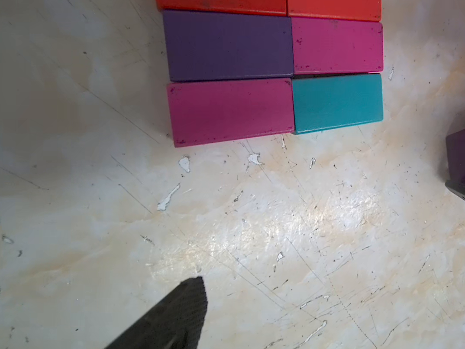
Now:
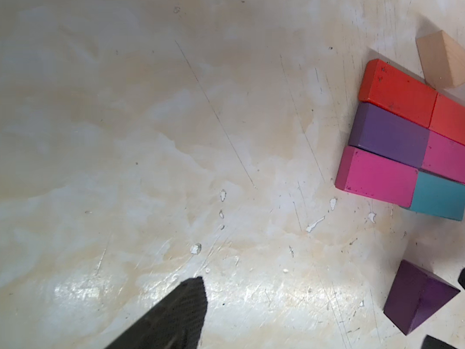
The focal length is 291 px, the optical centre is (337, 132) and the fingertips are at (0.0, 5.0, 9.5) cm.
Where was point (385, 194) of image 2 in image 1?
[248, 129]
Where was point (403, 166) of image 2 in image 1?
[263, 82]
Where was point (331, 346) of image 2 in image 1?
[256, 310]
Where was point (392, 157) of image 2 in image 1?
[239, 75]
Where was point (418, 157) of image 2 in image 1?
[285, 61]
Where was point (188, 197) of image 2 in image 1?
out of view
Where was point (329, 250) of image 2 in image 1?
[205, 218]
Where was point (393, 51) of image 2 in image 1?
out of view
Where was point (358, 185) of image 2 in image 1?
[197, 133]
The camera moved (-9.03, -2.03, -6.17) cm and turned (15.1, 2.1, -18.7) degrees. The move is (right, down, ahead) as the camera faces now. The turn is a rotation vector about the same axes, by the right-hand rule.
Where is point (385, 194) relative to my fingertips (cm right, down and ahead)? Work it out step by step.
Match in image 1: (248, 129)
Lens distortion: small
Corrected for the turn = (248, 129) rotated by (-15.1, -2.1, 18.7) degrees = (228, 175)
Shift in x = 228 - 385 = -157 px
Pixels from centre = 228 - 337 = -109 px
Depth = (focal length × move right - pixels from centre × move ahead) / shift = (291 × (-9.03) - (-109) × (-6.17)) / (-157) = (-2627.73 - 672.53) / (-157) = -3300.26 / (-157) = 21.0 cm
Right of the camera ≈ 3.4 cm
Down from the camera ≈ 4.2 cm
Offset = (right, down, depth) - fingertips = (3.4, 4.2, 21.0) - (0.0, 5.0, 9.5) = (3.4, -0.8, 11.5) cm
If I closed now, would that point be between the fingertips? no
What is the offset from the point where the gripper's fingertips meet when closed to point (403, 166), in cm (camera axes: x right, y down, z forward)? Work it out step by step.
Match in image 1: (263, 82)
Lens distortion: small
Corrected for the turn = (263, 82) rotated by (-15.1, -2.1, 18.7) degrees = (261, 135)
Shift in x = 261 - 403 = -142 px
Pixels from centre = 261 - 337 = -76 px
Depth = (focal length × move right - pixels from centre × move ahead) / shift = (291 × (-9.03) - (-76) × (-6.17)) / (-142) = (-2627.73 - 468.92) / (-142) = -3096.65 / (-142) = 21.8 cm
Right of the camera ≈ 4.9 cm
Down from the camera ≈ 2.4 cm
Offset = (right, down, depth) - fingertips = (4.9, 2.4, 21.8) - (0.0, 5.0, 9.5) = (4.9, -2.6, 12.3) cm
If I closed now, would that point be between the fingertips? no
